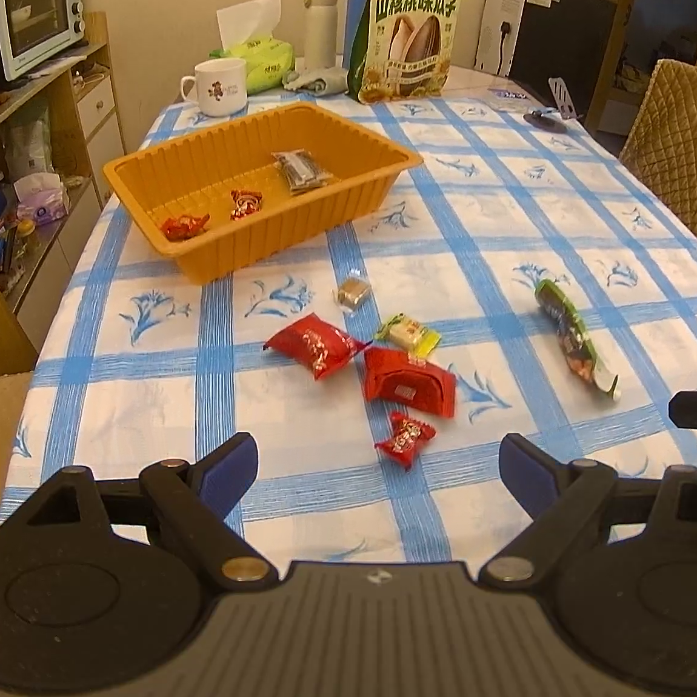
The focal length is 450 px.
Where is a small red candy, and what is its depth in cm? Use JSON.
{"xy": [311, 341], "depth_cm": 30.5}
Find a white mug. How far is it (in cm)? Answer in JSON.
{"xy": [220, 78], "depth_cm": 58.3}
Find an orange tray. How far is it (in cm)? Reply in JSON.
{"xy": [190, 174], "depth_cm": 46.1}
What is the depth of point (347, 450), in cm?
28.4
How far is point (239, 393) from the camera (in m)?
0.305
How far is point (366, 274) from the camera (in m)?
0.399
